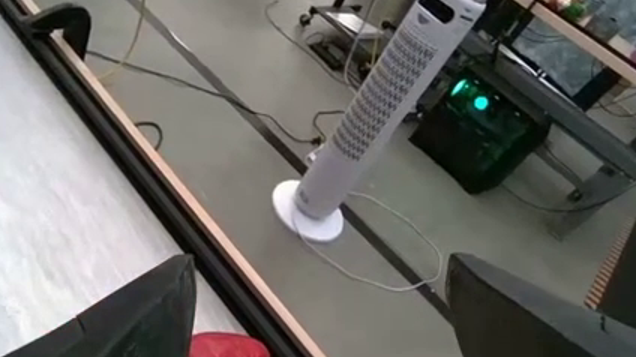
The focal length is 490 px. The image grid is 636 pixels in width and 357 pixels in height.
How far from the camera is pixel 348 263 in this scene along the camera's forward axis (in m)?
1.92

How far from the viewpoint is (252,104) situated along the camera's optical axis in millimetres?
2445

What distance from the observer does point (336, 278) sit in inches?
72.01

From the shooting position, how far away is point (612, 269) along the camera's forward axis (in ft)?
9.66

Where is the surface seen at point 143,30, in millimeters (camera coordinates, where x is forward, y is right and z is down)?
(2488, -907, -765)

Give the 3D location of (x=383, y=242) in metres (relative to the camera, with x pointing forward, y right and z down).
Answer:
(2.122, 0.275, 0.275)

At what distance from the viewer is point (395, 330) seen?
177.5cm

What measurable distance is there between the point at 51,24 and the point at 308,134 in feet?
6.52

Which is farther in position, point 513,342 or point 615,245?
point 615,245

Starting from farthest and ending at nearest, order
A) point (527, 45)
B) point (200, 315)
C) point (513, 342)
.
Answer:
point (527, 45) → point (200, 315) → point (513, 342)

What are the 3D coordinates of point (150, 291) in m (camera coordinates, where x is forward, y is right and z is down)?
(0.083, -0.029, 0.020)

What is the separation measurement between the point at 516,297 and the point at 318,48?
131.75 inches

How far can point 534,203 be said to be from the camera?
3.10m

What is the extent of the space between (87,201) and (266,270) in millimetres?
1366

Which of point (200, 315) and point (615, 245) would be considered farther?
point (615, 245)

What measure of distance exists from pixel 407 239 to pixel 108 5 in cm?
193.0

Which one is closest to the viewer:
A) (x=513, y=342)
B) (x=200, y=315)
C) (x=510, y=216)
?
(x=513, y=342)

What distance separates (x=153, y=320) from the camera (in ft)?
0.25

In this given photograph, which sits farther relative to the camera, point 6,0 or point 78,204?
point 6,0

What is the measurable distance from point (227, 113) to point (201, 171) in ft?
1.55

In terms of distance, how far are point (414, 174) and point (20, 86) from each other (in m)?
2.37

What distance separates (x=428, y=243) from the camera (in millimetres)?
2262

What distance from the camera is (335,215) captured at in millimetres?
2058
